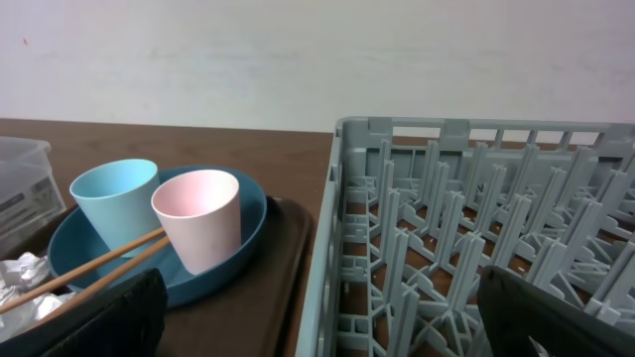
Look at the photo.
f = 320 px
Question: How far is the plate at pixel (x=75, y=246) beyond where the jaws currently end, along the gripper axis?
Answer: 179 millimeters along the approach axis.

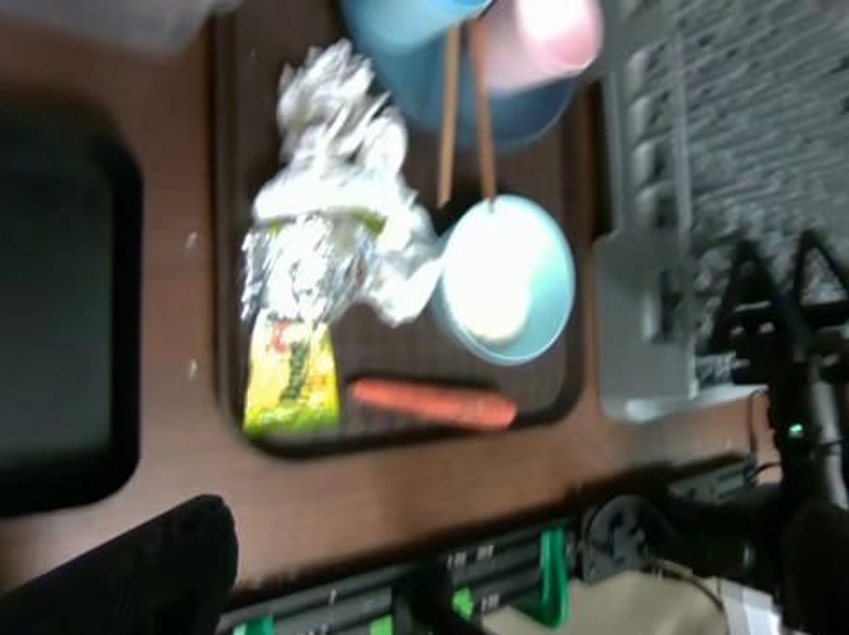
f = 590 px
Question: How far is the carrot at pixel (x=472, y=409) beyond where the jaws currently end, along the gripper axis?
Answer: 284 millimeters along the approach axis.

